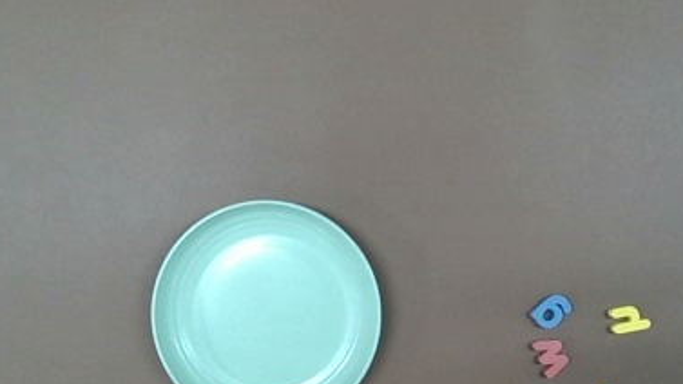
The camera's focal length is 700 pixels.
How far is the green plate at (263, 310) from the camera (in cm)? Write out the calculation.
Actual size ≈ 19.8 cm
Edge pixels: (151, 315), (379, 315)
Size in pixels = 379 - 151 = 228 px
Depth = focal length * actual size / size in pixels = 700 * 19.8 / 228 = 60.8 cm
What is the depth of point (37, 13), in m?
0.618
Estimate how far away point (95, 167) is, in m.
0.624
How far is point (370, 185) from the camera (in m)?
0.629
